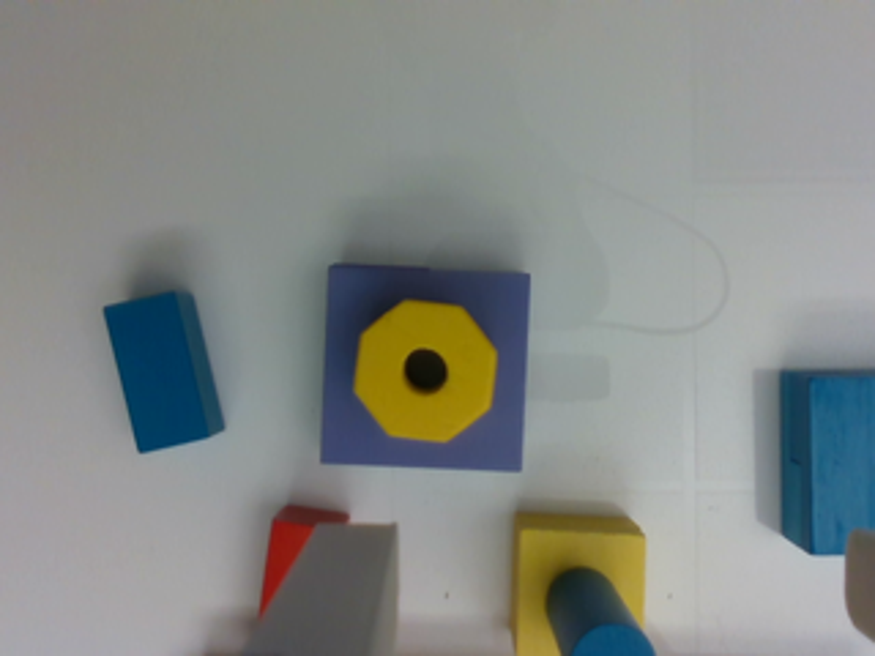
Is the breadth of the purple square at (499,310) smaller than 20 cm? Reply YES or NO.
YES

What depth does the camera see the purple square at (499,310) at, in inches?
13.0

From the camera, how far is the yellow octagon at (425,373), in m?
0.321

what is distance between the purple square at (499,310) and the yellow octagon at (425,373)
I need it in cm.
3.9

